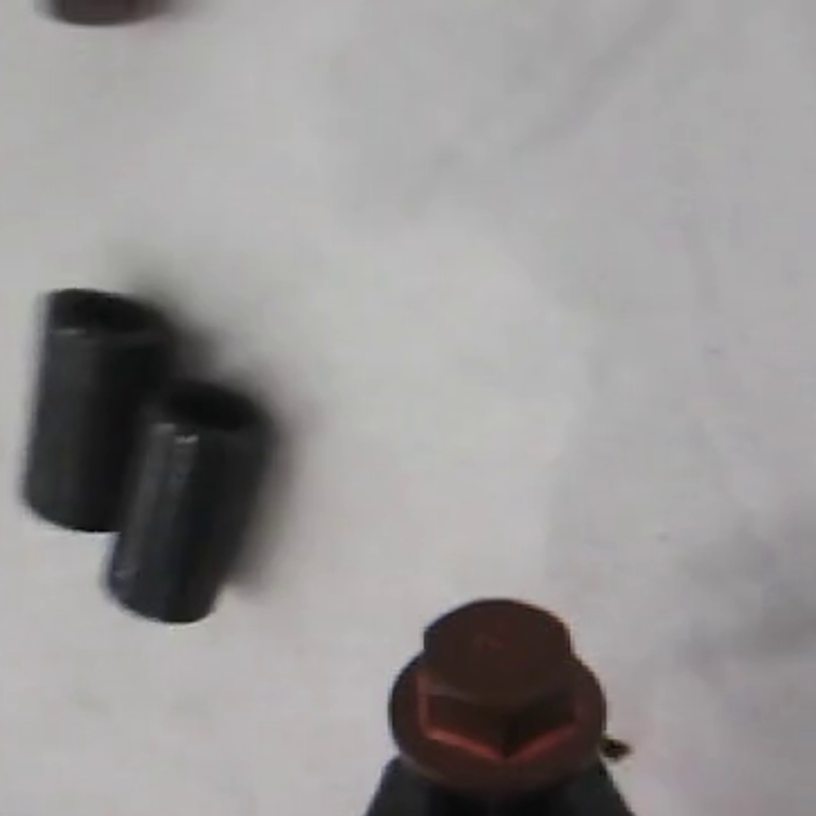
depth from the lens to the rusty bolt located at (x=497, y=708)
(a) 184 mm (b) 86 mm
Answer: b
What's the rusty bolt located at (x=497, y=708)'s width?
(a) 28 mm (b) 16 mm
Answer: b
